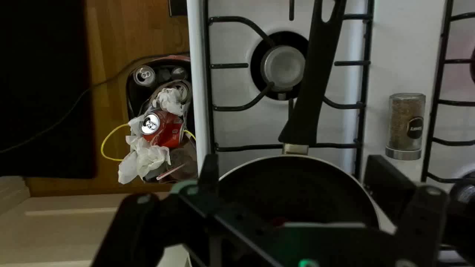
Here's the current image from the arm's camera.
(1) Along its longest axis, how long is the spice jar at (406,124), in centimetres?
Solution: approx. 9 cm
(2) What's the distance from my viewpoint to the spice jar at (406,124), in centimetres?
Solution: approx. 37 cm
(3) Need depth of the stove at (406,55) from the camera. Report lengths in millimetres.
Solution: approx. 384 mm
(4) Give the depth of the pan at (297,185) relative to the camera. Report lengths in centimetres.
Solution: approx. 39 cm
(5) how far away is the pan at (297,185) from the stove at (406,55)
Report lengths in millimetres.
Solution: approx. 239 mm
